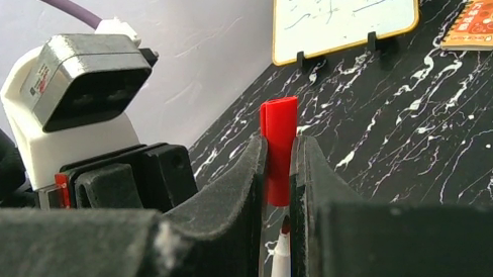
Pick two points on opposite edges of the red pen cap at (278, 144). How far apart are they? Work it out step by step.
Physical span ≈ 3.9 cm
Opposite edges: (278, 99), (278, 205)
Span in the image = 205 − 99 = 106 px
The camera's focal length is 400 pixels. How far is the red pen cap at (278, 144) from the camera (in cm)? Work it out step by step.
Depth = focal length × physical span / span in the image = 400 × 3.9 / 106 = 14.7 cm
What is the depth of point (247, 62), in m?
0.86
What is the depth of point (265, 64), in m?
0.87
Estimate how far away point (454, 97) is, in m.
0.47
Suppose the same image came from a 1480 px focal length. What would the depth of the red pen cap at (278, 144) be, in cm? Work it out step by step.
Depth = focal length × physical span / span in the image = 1480 × 3.9 / 106 = 54.5 cm
